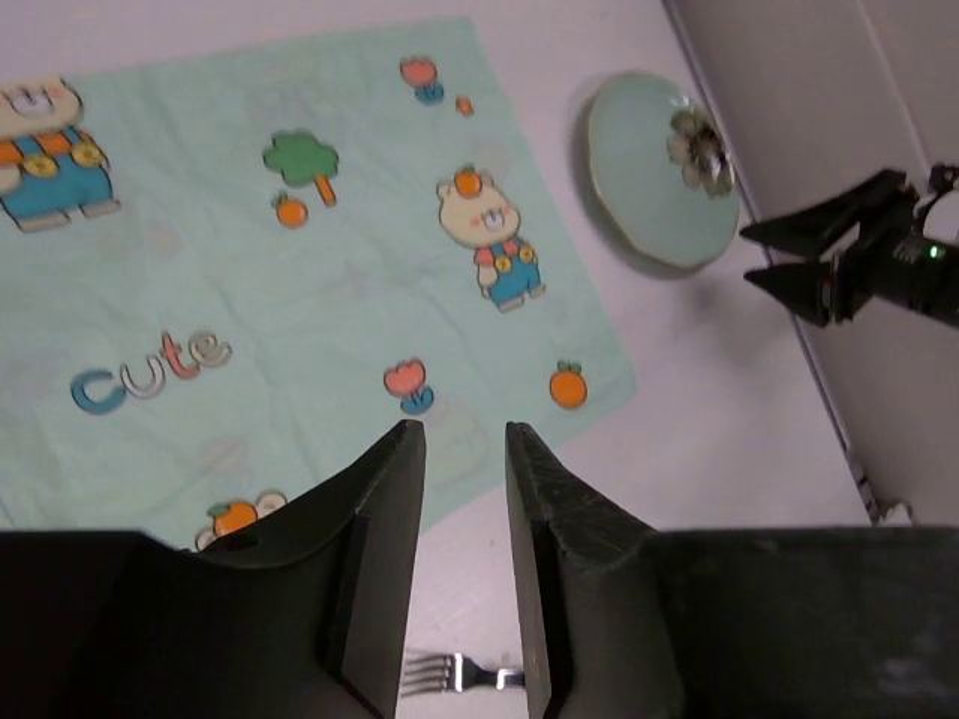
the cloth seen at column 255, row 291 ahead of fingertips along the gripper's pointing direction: 19.8 centimeters
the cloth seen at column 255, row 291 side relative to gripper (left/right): left
